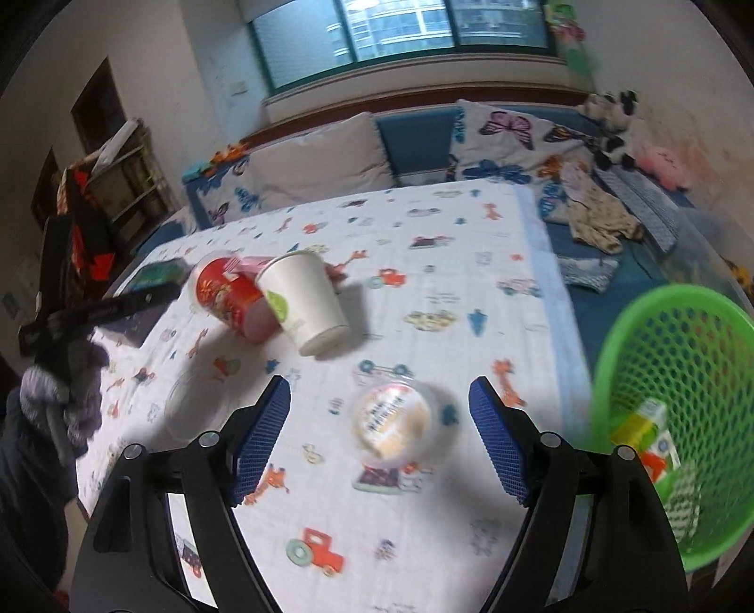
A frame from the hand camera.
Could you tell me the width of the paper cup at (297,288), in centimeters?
5.9 cm.
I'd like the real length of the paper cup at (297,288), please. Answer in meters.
0.096 m.
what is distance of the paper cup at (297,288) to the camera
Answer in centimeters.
25.0 cm.
